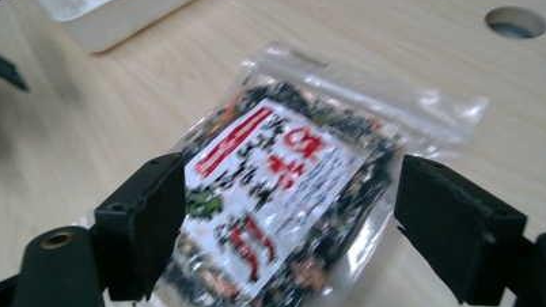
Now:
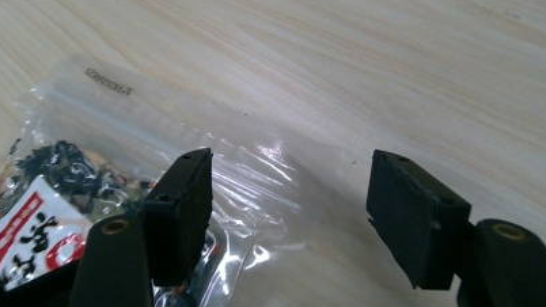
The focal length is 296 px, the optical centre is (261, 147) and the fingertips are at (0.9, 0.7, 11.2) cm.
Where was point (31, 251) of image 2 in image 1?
[273, 133]
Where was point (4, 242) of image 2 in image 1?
[248, 128]
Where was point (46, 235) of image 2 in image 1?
[283, 126]
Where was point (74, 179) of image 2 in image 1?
[296, 102]
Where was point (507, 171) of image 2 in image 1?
out of view
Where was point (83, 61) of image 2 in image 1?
[288, 46]
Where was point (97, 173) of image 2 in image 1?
[311, 101]
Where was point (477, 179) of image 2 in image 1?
out of view
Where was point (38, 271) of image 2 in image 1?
[278, 143]
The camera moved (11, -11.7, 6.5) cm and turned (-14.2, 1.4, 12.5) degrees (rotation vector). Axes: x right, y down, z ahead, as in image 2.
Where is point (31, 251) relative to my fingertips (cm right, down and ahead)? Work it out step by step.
Match in image 1: (273, 133)
Lens distortion: small
Corrected for the turn = (273, 133) rotated by (14.2, -1.4, -12.5) degrees = (254, 56)
Shift in x = 254 − 31 = 223 px
Pixels from centre = 254 − 261 = -7 px
Depth = (focal length × move right − pixels from centre × move ahead) ÷ shift = (296 × 11 − (-7) × 6.5) ÷ 223 = (3256 − (-45.5)) ÷ 223 = 3301.5 ÷ 223 = 14.8 cm
Right of the camera = (x − centre x) × depth ÷ focal length = (31 − 261) × 14.8 ÷ 296 = -11.5 cm
Down from the camera = (y − centre y) × depth ÷ focal length = (251 − 147) × 14.8 ÷ 296 = 5.2 cm
From the fingertips = (right, down, depth) − fingertips = (-11.5, 5.2, 14.8) − (0.9, 0.7, 11.2) = (-12.4, 4.5, 3.6) cm
Would the fingertips close on that exact spot? no
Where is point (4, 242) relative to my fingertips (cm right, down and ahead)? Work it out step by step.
Match in image 1: (248, 128)
Lens distortion: small
Corrected for the turn = (248, 128) rotated by (14.2, -1.4, -12.5) degrees = (228, 56)
Shift in x = 228 − 4 = 224 px
Pixels from centre = 228 − 261 = -33 px
Depth = (focal length × move right − pixels from centre × move ahead) ÷ shift = (296 × 11 − (-33) × 6.5) ÷ 224 = (3256 − (-214.5)) ÷ 224 = 3470.5 ÷ 224 = 15.5 cm
Right of the camera = (x − centre x) × depth ÷ focal length = (4 − 261) × 15.5 ÷ 296 = -13.5 cm
Down from the camera = (y − centre y) × depth ÷ focal length = (242 − 147) × 15.5 ÷ 296 = 5.0 cm
From the fingertips = (right, down, depth) − fingertips = (-13.5, 5.0, 15.5) − (0.9, 0.7, 11.2) = (-14.4, 4.3, 4.3) cm
Would the fingertips close on that exact spot? no
